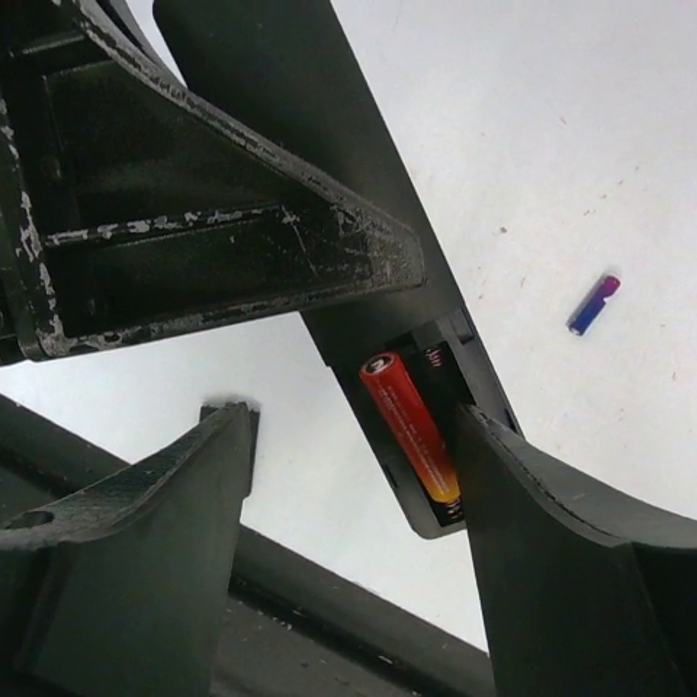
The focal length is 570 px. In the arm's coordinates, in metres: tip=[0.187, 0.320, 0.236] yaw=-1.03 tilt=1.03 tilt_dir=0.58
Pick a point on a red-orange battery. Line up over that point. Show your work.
Red-orange battery: at (385, 376)
Spot straight below the gripper: (350, 416)
Error right in the picture ≈ 0.010 m
Error up in the picture ≈ 0.009 m
Picture right, in the arm's axes = (cos(yaw), sin(yaw)) = (cos(-1.03), sin(-1.03)) = (0.515, -0.857)
Picture up, in the arm's axes = (-sin(yaw), cos(yaw)) = (0.857, 0.515)
Move = error right × picture right + error up × picture up = 0.010 × (0.515, -0.857) + 0.009 × (0.857, 0.515) = (0.013, -0.004) m
Target = tip + move = (0.187, 0.320) + (0.013, -0.004) = (0.200, 0.316) m
Length of the move = √(0.013² + (-0.004)²) = 0.014 m
Lined up already (within 0.02 m)? 0.014 < 0.02, so yes
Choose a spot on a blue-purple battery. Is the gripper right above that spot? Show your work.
Blue-purple battery: at (607, 283)
Spot straight below the gripper: (350, 416)
Error right in the picture ≈ 0.150 m
Error up in the picture ≈ 0.089 m
Picture right, in the arm's axes = (cos(yaw), sin(yaw)) = (cos(-1.03), sin(-1.03)) = (0.515, -0.857)
Picture up, in the arm's axes = (-sin(yaw), cos(yaw)) = (0.857, 0.515)
Move = error right × picture right + error up × picture up = 0.150 × (0.515, -0.857) + 0.089 × (0.857, 0.515) = (0.154, -0.083) m
Target = tip + move = (0.187, 0.320) + (0.154, -0.083) = (0.341, 0.237) m
Length of the move = √(0.154² + (-0.083)²) = 0.175 m
Lined up (within 0.02 m)? 0.175 ≥ 0.02, so no
